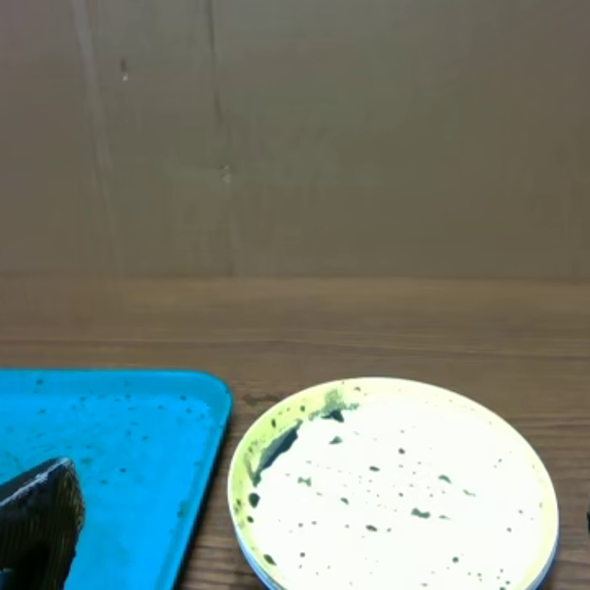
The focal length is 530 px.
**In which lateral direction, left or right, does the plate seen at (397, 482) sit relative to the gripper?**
right

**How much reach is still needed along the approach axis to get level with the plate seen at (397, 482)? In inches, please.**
6.9

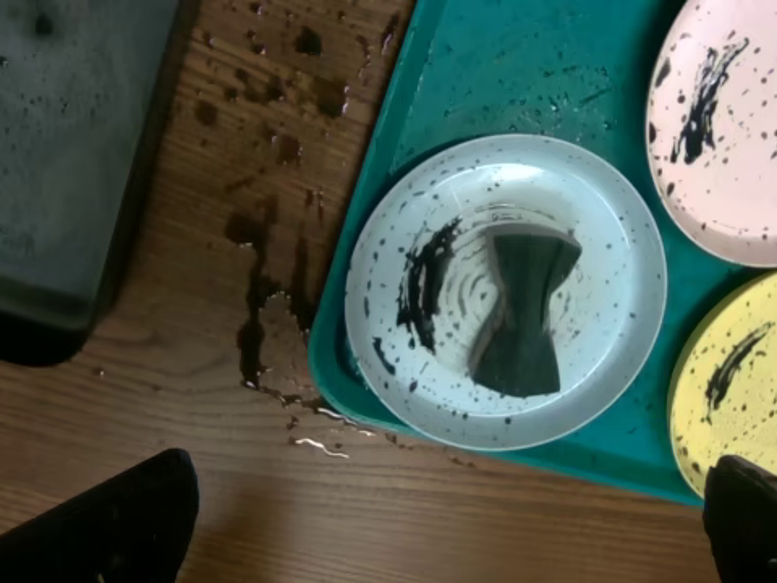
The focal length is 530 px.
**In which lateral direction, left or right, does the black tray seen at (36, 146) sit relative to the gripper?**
left

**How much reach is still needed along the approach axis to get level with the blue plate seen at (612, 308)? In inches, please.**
8.6

